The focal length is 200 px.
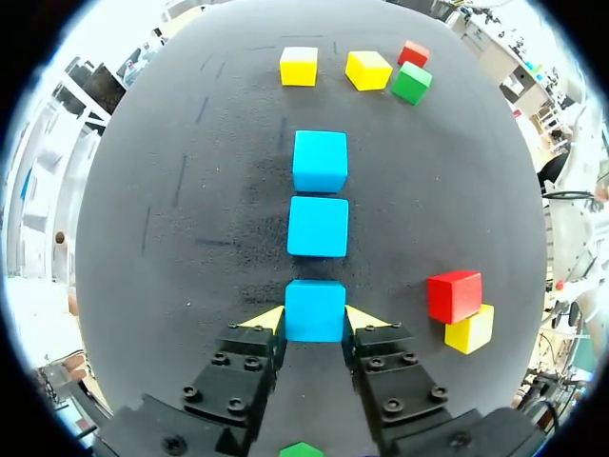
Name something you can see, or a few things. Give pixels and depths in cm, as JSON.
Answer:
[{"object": "end blue cube", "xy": [315, 310], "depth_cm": 9.5}]

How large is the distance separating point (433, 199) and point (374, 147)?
6.3 cm

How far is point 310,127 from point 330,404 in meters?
0.219

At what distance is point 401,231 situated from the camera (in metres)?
0.133

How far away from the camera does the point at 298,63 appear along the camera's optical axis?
122 millimetres

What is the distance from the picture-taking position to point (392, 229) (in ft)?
0.435

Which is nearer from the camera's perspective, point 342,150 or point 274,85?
point 342,150

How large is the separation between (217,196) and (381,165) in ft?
0.407

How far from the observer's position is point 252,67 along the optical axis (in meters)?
0.155

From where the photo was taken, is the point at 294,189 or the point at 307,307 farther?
the point at 294,189

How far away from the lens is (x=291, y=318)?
9.4 centimetres

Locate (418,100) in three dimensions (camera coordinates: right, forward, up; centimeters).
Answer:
(10.1, 14.3, 12.8)

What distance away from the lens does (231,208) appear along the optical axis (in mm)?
132

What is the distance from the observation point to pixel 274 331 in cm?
7.8

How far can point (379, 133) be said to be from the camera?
144 mm

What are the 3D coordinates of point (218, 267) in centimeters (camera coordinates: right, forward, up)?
(-6.6, 12.6, -2.4)

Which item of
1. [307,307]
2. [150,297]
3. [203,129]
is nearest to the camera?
[307,307]

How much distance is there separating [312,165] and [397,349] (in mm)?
99
